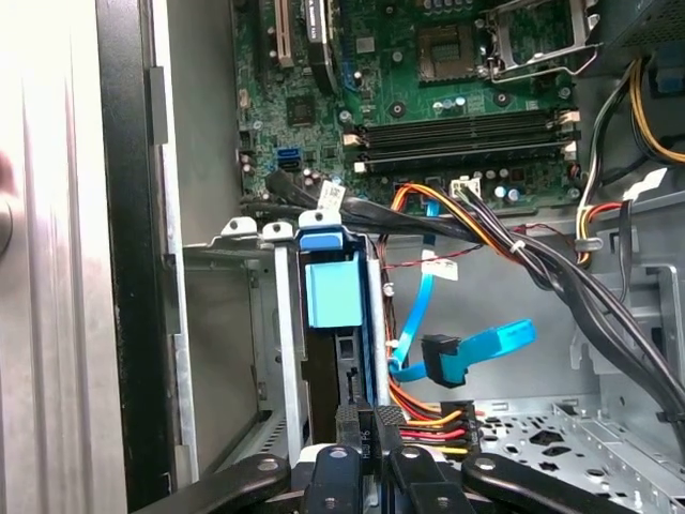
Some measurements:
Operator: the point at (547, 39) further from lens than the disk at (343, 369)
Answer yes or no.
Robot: yes
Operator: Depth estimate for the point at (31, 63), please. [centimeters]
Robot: approx. 36.7 centimeters
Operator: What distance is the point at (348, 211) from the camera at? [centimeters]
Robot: approx. 25.0 centimeters
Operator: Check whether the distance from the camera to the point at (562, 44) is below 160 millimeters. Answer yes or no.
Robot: no
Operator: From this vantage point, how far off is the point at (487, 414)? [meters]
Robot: approx. 0.312 meters
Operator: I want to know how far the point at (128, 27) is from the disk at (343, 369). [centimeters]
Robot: approx. 16.4 centimeters
